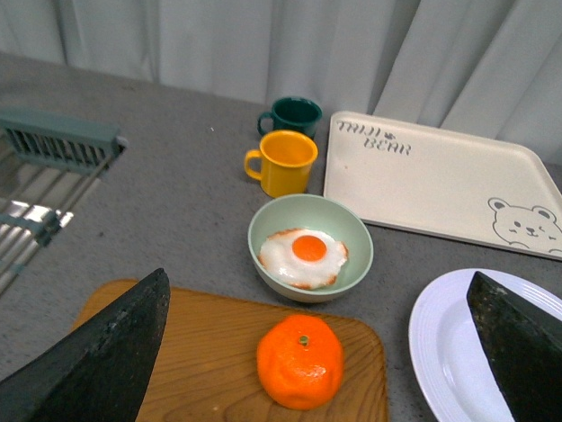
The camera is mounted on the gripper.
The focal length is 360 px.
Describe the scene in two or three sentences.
A grey tabletop holds a wooden board with an orange fruit on it, a pale green bowl with a fried egg inside, and a yellow and a dark green mug. A cream tray with a bear drawing sits at the back right, with a white plate in front of it. Part of a rack with metal bars is visible on the left.
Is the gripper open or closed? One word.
Open
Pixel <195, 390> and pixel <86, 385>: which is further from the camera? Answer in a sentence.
Of the two, pixel <195, 390> and pixel <86, 385>, the farther is pixel <195, 390>.
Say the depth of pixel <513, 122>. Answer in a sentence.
The depth of pixel <513, 122> is 0.624 m.
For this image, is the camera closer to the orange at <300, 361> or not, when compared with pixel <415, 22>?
yep
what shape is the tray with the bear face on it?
Rectangle with rounded corners
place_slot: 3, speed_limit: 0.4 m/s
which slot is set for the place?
Slot 3
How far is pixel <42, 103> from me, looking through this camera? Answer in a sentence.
The depth of pixel <42, 103> is 0.616 m.
